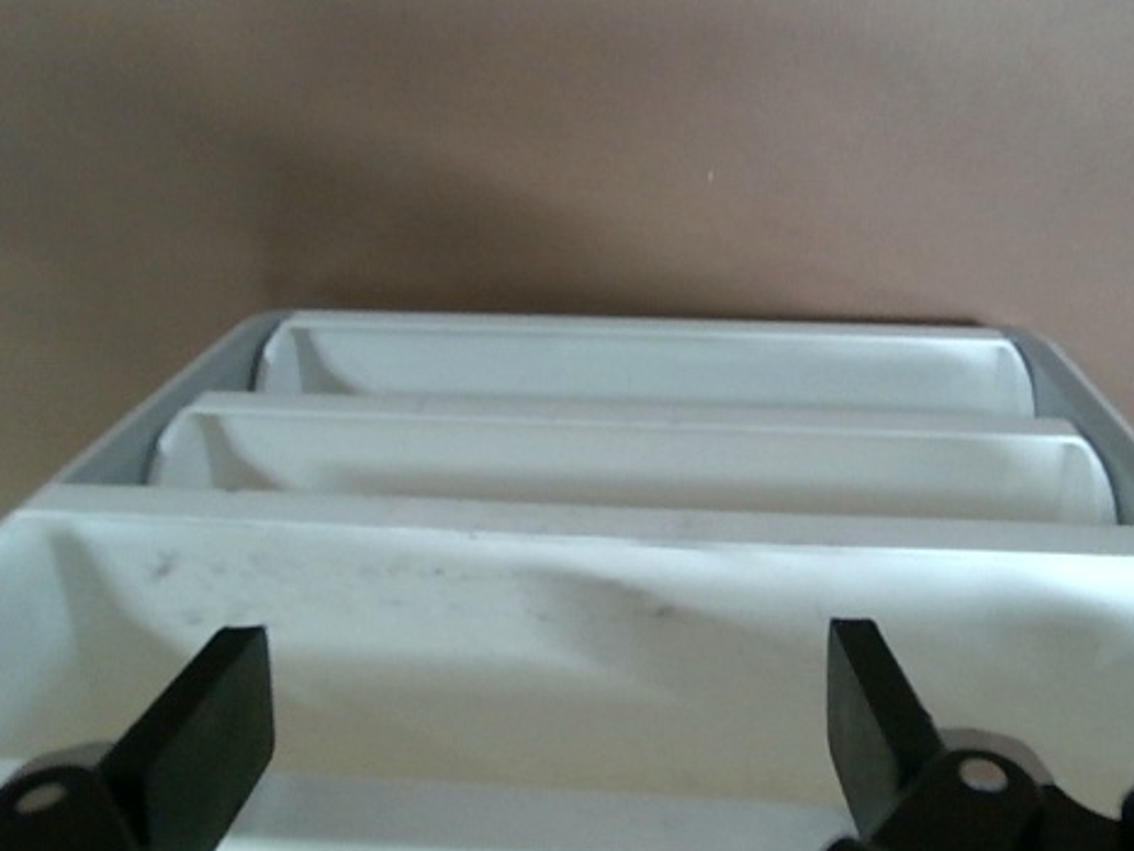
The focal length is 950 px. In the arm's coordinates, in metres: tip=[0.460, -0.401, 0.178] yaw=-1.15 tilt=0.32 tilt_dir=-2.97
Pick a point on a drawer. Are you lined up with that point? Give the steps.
Drawer: at (607, 628)
Going straight down, the gripper lands at: (577, 521)
Offset right in the picture ≈ 0.006 m
Offset up in the picture ≈ -0.025 m
Picture right, in the arm's axes = (cos(yaw), sin(yaw)) = (cos(-1.15), sin(-1.15)) = (0.408, -0.913)
Picture up, in the arm's axes = (-sin(yaw), cos(yaw)) = (0.913, 0.408)
Move = offset right × picture right + offset up × picture up = 0.006 × (0.408, -0.913) + (-0.025) × (0.913, 0.408) = (-0.020, -0.016) m
Goal = tip + move = (0.460, -0.401) + (-0.020, -0.016) = (0.440, -0.417) m
Distance to move = √((-0.020)² + (-0.016)²) = 0.026 m
Lined up (within 0.02 m)? 0.026 ≥ 0.02, so no
